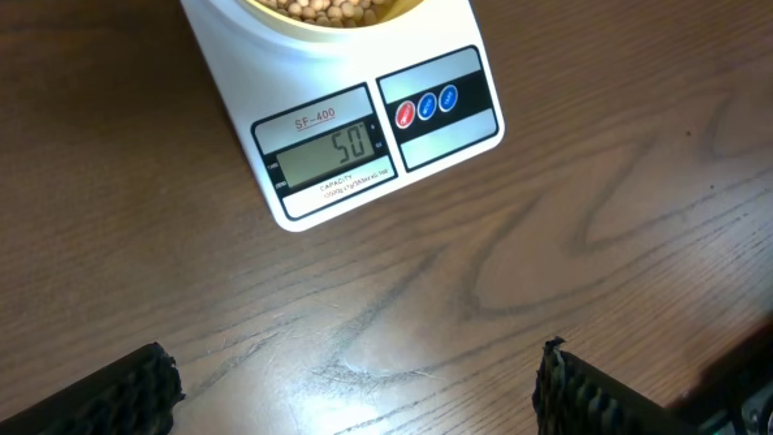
[request] What's the distance between the gripper's fingertips and the yellow bowl at (280,22)?
[reply] Right now, the yellow bowl at (280,22) is 5.8 inches from the gripper tips.
[request] How much reach is still needed along the approach axis to get level with the scale at (363,107)?
[reply] The forward distance from the fingertips along the gripper's pointing direction to the scale at (363,107) is 6.5 inches.
[request] left/right + up/down from the gripper axis to the scale at (363,107)
[reply] Aligning the claw with the scale at (363,107) in the gripper frame takes 0.1 inches to the right and 1.1 inches up.
